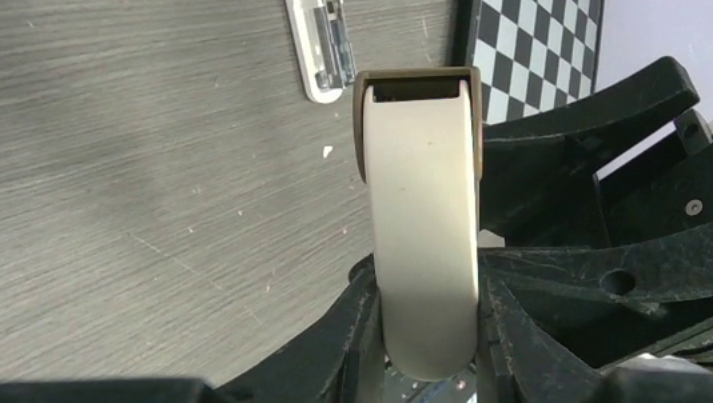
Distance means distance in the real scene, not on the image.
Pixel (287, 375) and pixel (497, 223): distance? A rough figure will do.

Approx. 7 inches

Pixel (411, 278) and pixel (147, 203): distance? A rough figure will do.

Approx. 10 inches

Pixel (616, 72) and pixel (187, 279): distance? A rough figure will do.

Approx. 26 inches

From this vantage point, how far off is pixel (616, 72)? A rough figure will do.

Approx. 30 inches

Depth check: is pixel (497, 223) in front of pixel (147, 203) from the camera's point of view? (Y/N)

Y

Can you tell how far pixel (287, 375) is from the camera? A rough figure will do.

Approx. 3 inches

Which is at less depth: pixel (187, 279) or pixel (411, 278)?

Pixel (411, 278)

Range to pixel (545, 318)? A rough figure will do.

Approx. 7 inches

